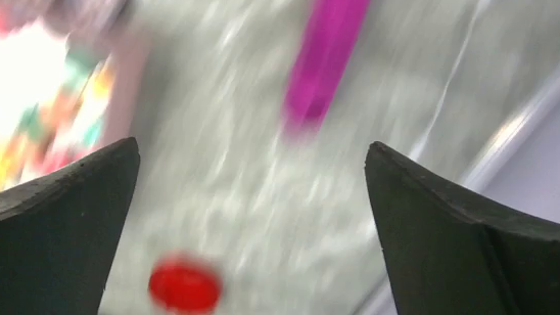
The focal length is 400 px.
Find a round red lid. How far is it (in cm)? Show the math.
Location: (184, 285)
Edges: (152, 275), (220, 296)
Apparent span = sqrt((220 - 152)^2 + (296 - 275)^2) = 71 px
Real span: about 6.2 cm
Depth = focal length * real span / apparent span = 400 * 6.2 / 71 = 34.9 cm
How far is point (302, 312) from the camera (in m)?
0.36
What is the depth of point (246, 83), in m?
0.26
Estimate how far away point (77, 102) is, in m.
0.27
